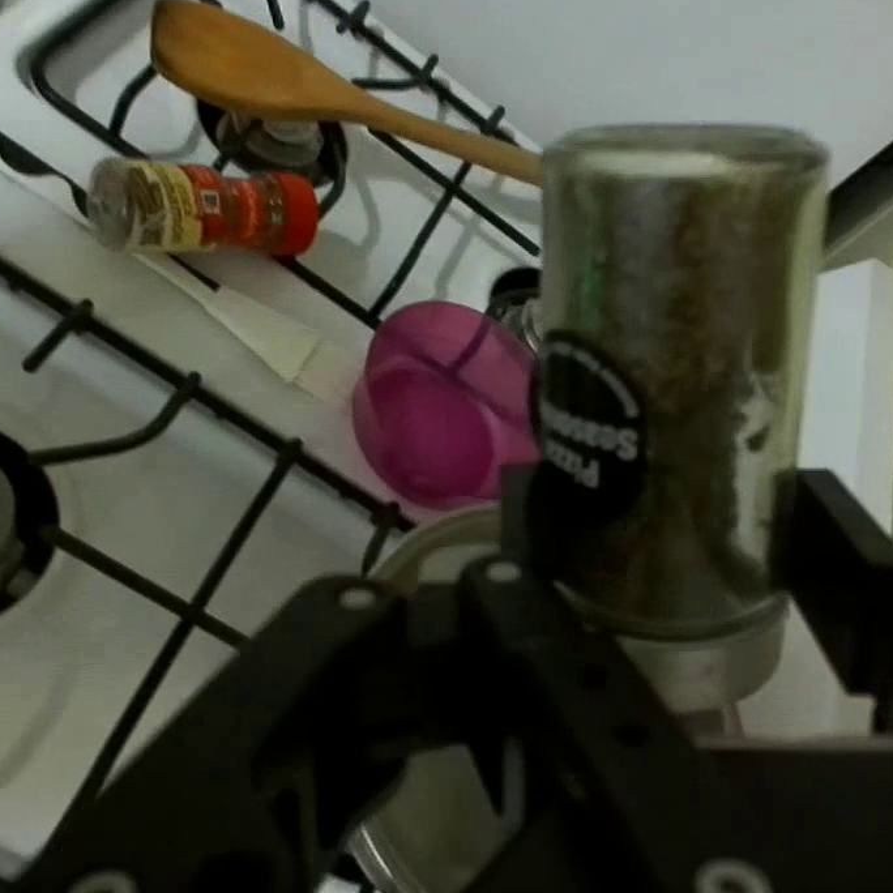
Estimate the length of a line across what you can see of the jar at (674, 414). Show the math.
Real span ≈ 4.0 cm
Edge pixels: (537, 406), (799, 423)
Span in the image = √((799 − 537)² + (423 − 406)²) = 263 px
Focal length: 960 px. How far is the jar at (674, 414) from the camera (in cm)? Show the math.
Depth = focal length × real span ÷ span in the image = 960 × 4.0 ÷ 263 = 14.6 cm
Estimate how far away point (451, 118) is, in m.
0.688
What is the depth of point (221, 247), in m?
0.526
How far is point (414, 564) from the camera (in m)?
0.376
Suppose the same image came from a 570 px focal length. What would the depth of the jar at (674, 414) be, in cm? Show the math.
Depth = focal length × real span ÷ span in the image = 570 × 4.0 ÷ 263 = 8.7 cm
